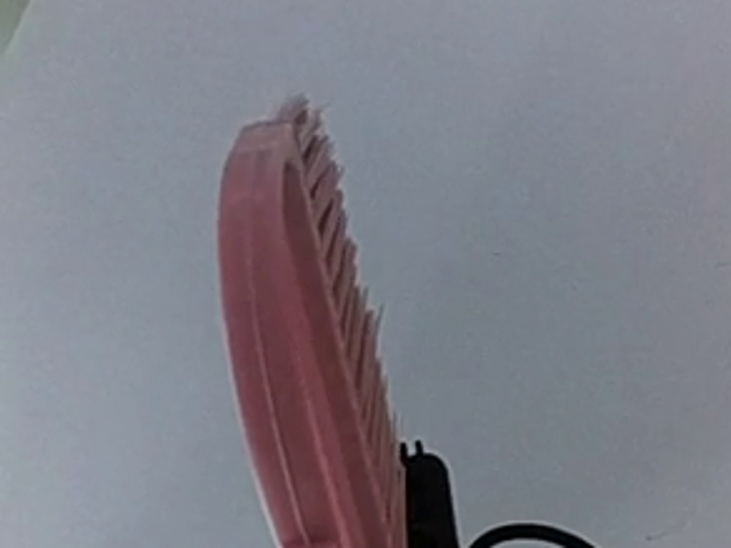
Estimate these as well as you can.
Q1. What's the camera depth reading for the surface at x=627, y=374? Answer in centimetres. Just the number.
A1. 66.8

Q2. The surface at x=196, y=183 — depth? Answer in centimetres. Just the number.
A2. 74.9

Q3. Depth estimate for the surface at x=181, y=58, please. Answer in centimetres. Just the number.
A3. 76.3

